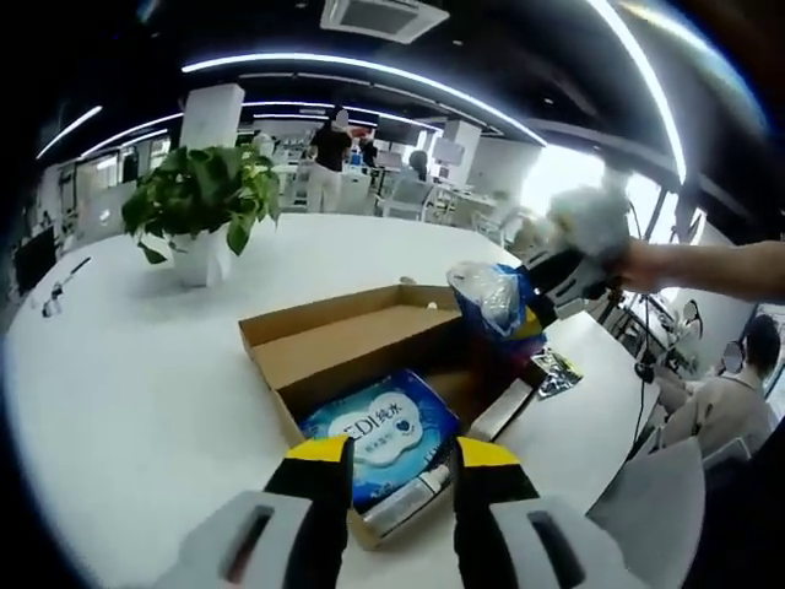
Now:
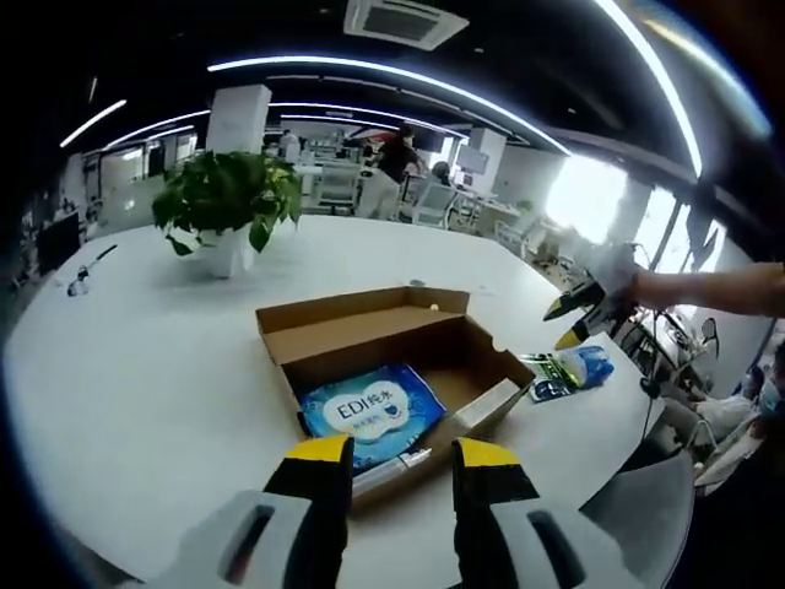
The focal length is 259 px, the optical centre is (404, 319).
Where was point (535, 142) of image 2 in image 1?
[509, 133]
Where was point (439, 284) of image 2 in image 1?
[429, 280]
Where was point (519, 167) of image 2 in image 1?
[493, 158]
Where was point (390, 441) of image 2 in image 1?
[407, 460]
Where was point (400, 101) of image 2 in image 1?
[374, 96]
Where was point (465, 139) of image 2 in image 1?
[439, 132]
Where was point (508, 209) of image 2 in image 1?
[484, 199]
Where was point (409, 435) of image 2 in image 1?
[425, 451]
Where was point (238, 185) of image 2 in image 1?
[213, 183]
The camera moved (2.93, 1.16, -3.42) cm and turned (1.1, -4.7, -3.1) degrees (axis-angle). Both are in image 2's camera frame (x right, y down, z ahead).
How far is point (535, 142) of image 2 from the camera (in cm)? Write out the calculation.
In image 1: (509, 133)
Lens distortion: too large to triangulate
Estimated depth ≈ 398.4 cm
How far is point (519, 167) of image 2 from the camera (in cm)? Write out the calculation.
In image 1: (493, 158)
Lens distortion: too large to triangulate
Estimated depth ≈ 456.1 cm
